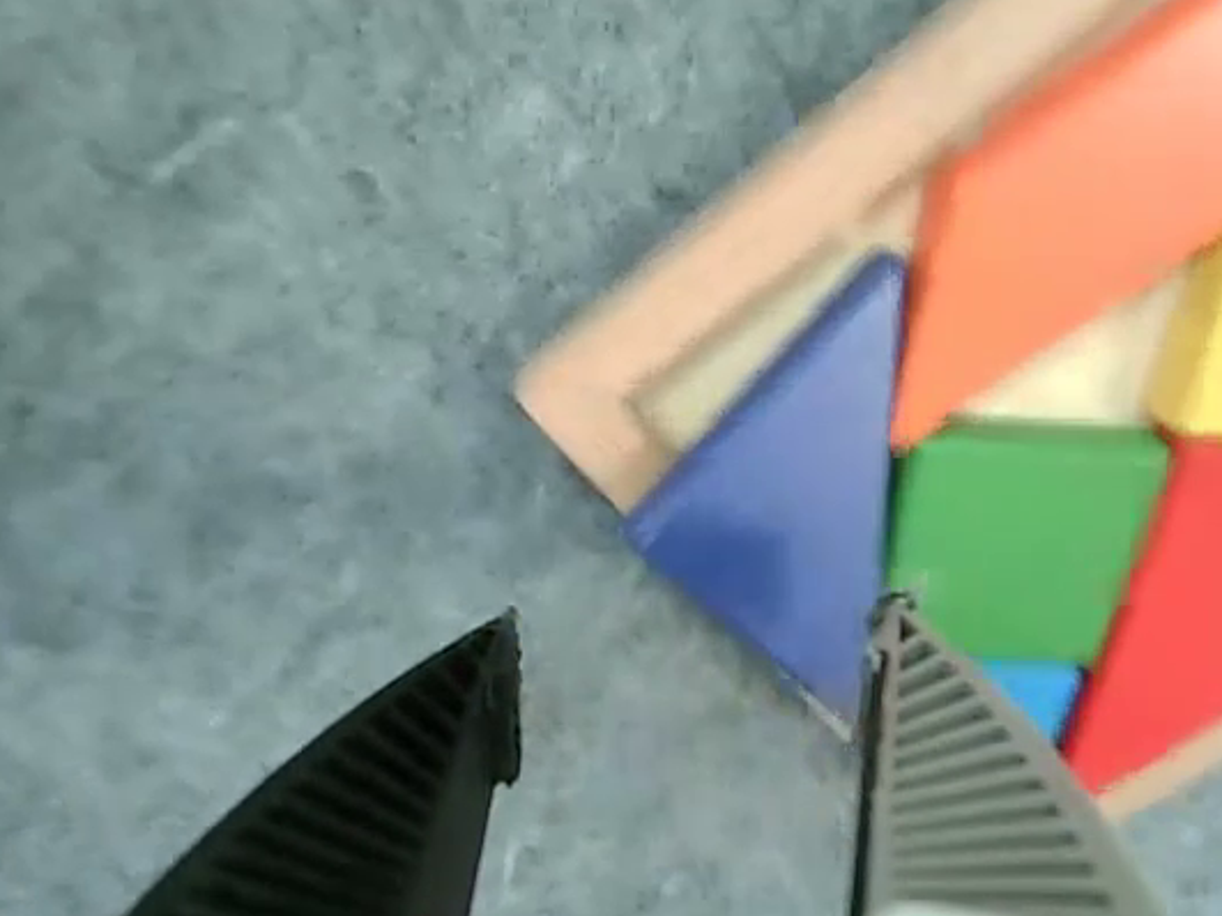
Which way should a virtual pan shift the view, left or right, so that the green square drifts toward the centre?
Right
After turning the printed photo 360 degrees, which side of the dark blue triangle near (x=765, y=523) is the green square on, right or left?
Right
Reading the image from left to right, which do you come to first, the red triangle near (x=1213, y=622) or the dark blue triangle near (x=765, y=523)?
The dark blue triangle
